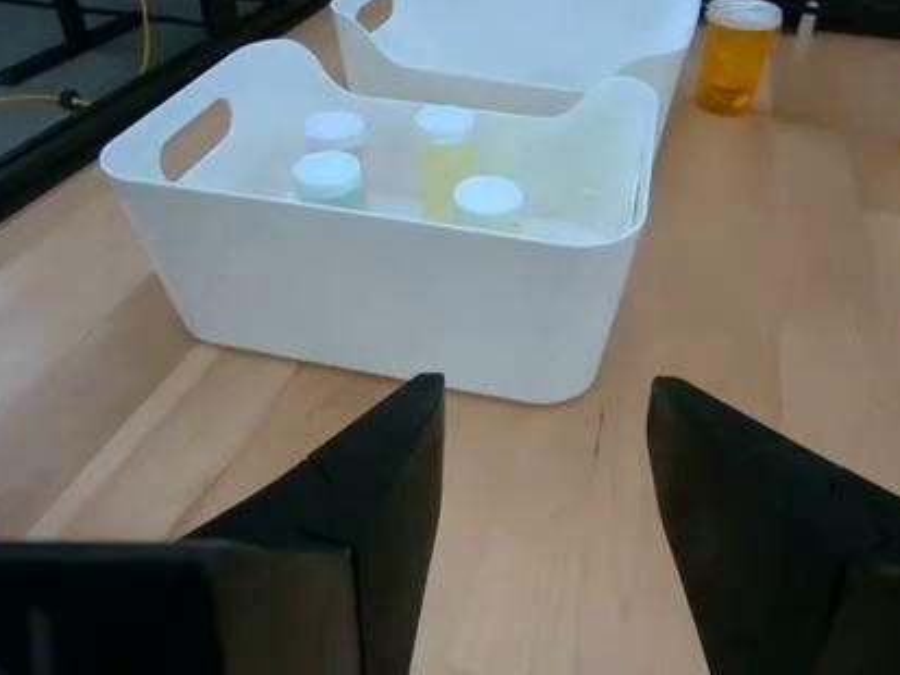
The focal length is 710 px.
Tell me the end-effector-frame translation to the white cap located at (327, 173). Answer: Left by 7.3 cm; up by 0.4 cm; forward by 18.0 cm
